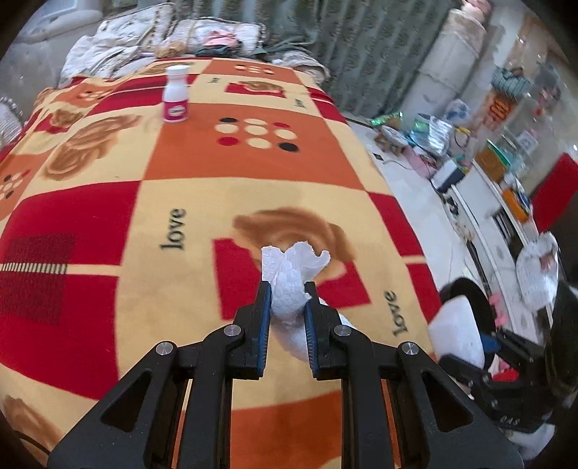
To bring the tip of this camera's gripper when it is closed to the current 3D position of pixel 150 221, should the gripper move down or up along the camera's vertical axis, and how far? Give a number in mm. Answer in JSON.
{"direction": "up", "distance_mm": 51}

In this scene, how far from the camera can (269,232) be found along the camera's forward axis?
0.251 m

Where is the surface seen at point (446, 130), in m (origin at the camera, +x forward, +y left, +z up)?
(1.436, -1.431, 0.946)

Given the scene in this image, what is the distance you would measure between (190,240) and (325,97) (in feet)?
2.042

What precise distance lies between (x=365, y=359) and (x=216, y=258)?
0.183 meters

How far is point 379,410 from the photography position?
4.0 cm

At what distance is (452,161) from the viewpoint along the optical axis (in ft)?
4.630

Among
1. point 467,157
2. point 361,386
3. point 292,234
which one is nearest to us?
point 361,386

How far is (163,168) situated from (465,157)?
85.40 inches

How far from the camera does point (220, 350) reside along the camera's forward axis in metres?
0.064

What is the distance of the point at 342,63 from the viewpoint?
1.511 metres

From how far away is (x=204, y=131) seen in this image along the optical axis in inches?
13.04

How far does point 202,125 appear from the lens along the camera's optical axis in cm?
34.1

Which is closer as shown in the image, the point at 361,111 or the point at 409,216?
the point at 409,216

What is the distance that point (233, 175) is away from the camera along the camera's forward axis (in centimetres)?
28.6

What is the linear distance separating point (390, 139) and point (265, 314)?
1.923 metres

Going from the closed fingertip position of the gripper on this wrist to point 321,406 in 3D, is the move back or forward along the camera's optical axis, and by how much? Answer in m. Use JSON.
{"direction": "forward", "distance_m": 0.025}

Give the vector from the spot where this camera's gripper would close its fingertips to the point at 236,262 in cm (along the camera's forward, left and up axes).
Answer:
(8.8, 5.0, 0.9)

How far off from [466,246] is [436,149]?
0.901m

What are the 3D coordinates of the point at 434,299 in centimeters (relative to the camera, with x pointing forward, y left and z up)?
(25.8, -21.2, -9.2)

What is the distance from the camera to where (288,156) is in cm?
34.5

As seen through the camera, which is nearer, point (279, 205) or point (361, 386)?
point (361, 386)

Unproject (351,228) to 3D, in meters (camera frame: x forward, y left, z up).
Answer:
(0.288, -0.087, 0.010)

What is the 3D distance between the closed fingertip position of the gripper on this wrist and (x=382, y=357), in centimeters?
7.5

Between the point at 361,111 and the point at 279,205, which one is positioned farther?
the point at 361,111

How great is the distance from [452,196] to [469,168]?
0.306 meters

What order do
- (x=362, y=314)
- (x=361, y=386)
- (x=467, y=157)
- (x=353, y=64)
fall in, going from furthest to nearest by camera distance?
(x=353, y=64) → (x=467, y=157) → (x=362, y=314) → (x=361, y=386)
